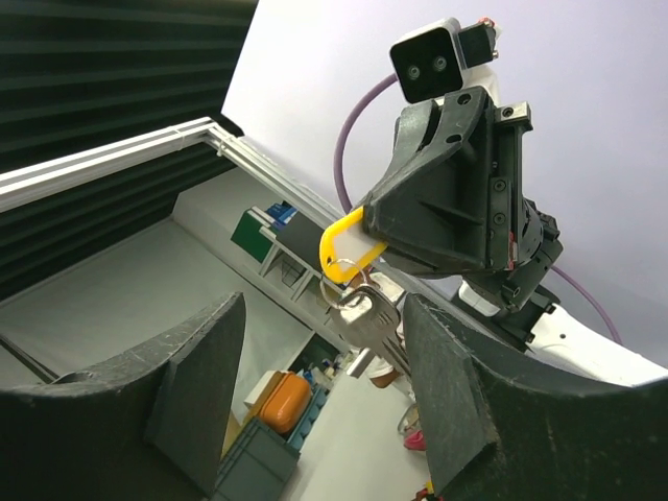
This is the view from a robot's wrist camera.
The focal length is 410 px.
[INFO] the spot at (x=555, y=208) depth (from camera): 63.4 cm
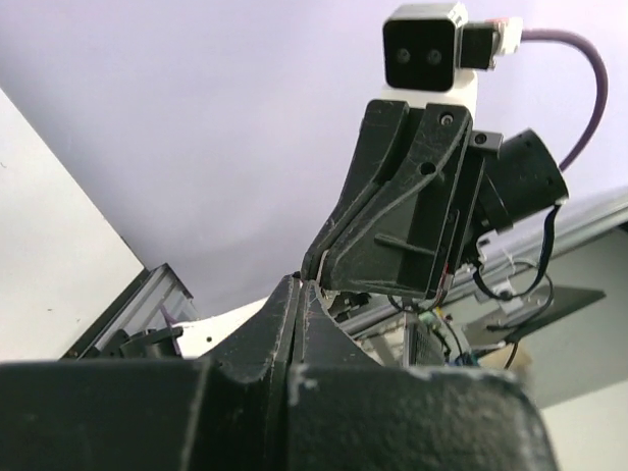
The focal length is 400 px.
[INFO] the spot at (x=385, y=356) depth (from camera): 87.3 cm
